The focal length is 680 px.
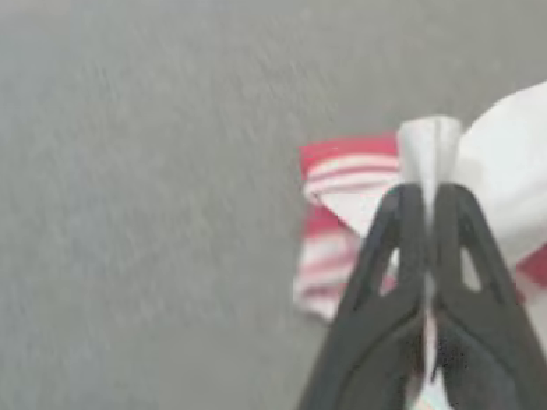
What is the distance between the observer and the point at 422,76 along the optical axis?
250mm

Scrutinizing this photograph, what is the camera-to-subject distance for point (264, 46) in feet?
0.903

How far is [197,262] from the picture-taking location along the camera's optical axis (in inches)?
8.81

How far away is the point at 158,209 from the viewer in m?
0.238

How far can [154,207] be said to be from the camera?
0.238m

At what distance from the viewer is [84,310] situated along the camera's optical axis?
223mm

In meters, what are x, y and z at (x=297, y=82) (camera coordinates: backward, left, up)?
(-0.259, -0.009, 0.046)

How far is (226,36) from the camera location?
28.2 centimetres

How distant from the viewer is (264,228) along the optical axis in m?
0.226

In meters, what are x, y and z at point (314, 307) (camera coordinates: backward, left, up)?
(-0.208, -0.013, -0.030)

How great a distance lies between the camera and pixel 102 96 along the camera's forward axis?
273 mm

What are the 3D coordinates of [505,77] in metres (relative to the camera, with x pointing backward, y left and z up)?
(-0.242, -0.086, 0.047)
